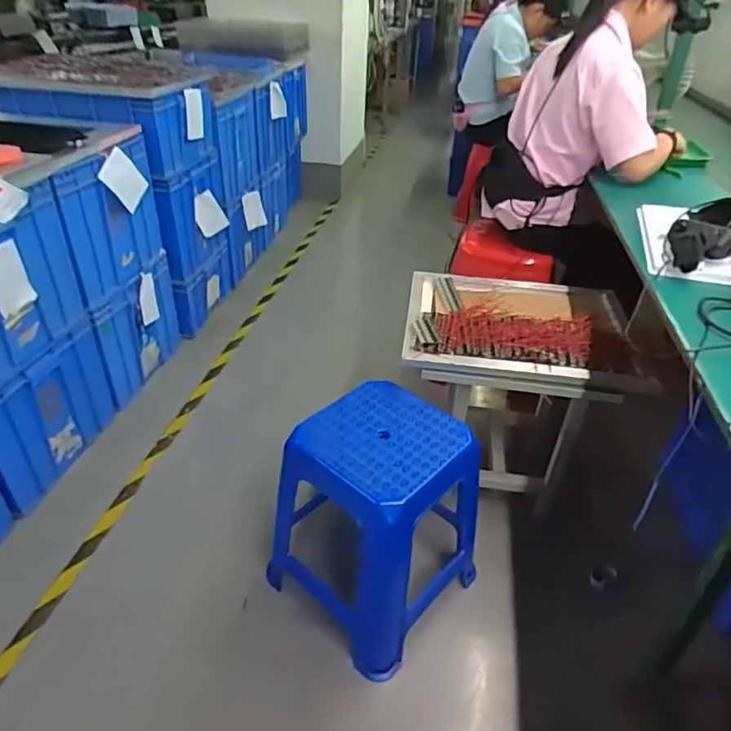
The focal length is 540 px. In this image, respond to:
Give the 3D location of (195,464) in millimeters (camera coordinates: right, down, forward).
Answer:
(-490, 286, 1561)

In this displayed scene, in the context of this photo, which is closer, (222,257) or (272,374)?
(272,374)

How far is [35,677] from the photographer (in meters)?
1.13

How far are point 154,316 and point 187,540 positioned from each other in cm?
74.3

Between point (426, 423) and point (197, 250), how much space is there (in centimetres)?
137.8

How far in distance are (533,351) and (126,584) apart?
1131 mm

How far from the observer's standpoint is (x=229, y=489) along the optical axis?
63.36 inches

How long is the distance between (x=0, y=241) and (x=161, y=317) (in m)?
0.72

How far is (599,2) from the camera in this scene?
4.510 feet

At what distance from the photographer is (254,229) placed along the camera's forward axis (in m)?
2.60

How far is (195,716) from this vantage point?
1.19 meters

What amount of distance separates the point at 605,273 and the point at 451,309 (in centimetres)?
86.3

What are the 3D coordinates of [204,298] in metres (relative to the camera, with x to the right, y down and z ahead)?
(-0.651, -0.272, 2.188)

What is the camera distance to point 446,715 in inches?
45.71

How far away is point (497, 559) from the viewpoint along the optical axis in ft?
4.33

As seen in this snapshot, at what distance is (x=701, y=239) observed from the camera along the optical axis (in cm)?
92.2

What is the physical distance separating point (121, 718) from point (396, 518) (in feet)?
2.55

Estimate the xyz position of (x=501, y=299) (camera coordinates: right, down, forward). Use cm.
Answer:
(31.7, -15.3, 126.3)

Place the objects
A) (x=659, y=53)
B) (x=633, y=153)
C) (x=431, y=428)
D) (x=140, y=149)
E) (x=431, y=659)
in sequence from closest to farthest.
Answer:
(x=431, y=428) < (x=431, y=659) < (x=633, y=153) < (x=140, y=149) < (x=659, y=53)

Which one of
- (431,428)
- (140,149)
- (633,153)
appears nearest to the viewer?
(431,428)

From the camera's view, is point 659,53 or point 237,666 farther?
point 659,53

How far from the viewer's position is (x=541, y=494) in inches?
54.75

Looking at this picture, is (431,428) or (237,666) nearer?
(431,428)
